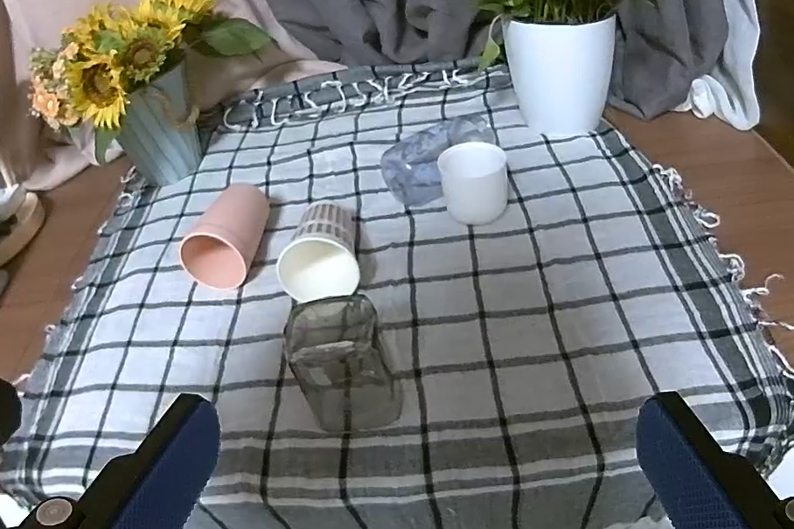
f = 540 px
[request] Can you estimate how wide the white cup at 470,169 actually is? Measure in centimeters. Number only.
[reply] 6.5
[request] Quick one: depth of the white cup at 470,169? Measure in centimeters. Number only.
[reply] 53.6
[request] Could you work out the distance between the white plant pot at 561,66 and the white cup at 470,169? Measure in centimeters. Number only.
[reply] 18.2
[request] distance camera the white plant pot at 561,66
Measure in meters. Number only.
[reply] 0.588
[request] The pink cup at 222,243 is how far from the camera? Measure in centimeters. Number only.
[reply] 52.5
